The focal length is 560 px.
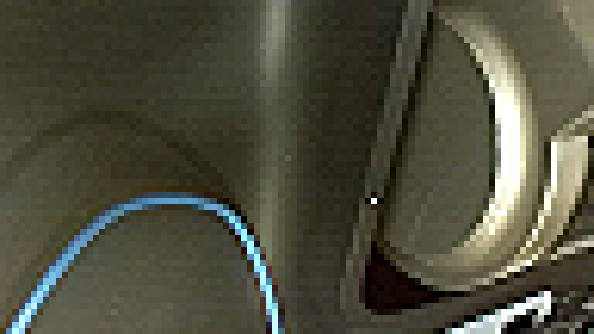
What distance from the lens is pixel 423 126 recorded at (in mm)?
206

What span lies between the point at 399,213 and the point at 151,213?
9.7 cm

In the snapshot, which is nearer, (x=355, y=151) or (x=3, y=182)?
(x=3, y=182)

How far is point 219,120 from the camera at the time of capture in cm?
21.0

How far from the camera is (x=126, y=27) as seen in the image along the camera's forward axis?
182 millimetres

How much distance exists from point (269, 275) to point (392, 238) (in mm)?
57

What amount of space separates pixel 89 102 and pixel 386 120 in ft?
0.340

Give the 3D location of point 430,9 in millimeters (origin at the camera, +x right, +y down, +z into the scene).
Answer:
(47, -56, 194)

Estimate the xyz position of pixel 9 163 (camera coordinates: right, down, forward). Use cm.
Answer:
(-9.2, -0.1, 18.0)

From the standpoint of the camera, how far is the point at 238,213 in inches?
9.06

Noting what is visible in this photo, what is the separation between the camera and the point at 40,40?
0.560 ft

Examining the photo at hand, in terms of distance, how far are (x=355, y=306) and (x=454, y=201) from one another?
3.16 inches

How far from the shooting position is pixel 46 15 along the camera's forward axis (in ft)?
0.555

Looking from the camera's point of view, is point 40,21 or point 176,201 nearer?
point 40,21

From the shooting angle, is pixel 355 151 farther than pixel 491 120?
Yes

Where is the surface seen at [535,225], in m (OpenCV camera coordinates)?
(0.078, 0.019, 0.179)

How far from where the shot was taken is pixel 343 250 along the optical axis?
0.779 ft

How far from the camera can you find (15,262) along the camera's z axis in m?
0.192

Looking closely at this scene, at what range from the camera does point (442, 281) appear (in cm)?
21.7

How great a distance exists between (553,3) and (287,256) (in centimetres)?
14.6
